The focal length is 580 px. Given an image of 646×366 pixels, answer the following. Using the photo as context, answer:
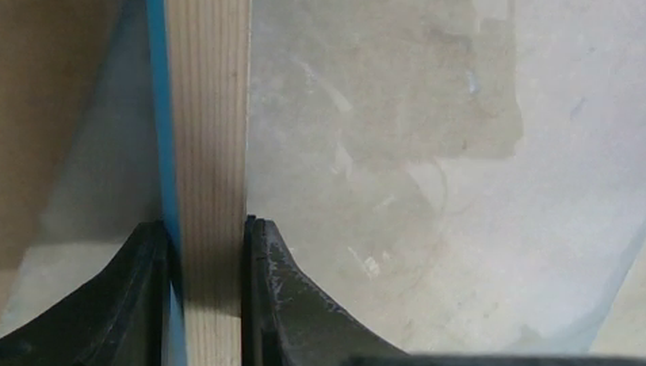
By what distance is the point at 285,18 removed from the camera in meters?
0.128

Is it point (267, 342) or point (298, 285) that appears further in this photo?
point (298, 285)

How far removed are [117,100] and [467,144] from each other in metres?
0.112

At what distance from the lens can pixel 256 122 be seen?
14.2 centimetres

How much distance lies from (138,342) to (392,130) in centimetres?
10.9

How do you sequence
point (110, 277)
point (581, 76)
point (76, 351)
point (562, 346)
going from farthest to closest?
1. point (562, 346)
2. point (581, 76)
3. point (110, 277)
4. point (76, 351)

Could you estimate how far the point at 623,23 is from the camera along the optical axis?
190 mm

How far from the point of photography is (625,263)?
0.299 meters

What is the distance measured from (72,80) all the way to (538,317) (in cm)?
24.7

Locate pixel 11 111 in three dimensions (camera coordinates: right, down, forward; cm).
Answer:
(-6.2, -1.4, 10.8)

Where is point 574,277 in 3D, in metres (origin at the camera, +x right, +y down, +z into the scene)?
(0.112, 0.042, 0.283)

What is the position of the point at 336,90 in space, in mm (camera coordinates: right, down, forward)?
(3, -24, 149)

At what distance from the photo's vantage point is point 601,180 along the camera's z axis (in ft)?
0.796

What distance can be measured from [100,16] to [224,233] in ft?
0.162

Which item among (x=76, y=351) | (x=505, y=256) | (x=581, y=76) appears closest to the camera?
(x=76, y=351)

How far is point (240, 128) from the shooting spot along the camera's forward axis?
105 millimetres

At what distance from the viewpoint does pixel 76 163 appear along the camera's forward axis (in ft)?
0.404

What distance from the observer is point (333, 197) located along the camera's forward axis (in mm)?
173

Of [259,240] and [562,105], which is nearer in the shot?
[259,240]

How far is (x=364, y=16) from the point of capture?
0.140 meters

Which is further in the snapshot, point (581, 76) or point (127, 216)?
point (581, 76)

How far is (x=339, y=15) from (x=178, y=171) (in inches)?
2.21

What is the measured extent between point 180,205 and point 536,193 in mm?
154
